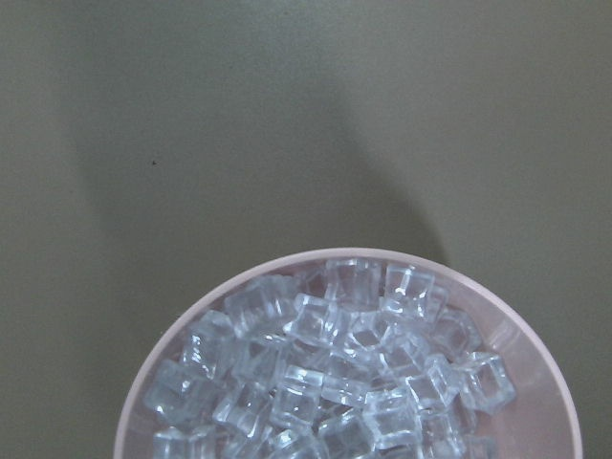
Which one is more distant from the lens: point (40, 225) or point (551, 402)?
point (40, 225)
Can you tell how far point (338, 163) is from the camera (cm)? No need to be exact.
27 cm
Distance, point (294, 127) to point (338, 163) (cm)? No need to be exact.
3 cm
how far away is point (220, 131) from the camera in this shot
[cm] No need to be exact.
27 cm
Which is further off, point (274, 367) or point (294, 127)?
point (294, 127)
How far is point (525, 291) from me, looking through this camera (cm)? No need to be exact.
28 cm
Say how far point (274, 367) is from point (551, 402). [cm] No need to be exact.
13 cm
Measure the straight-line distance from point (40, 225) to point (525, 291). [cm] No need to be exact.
31 cm
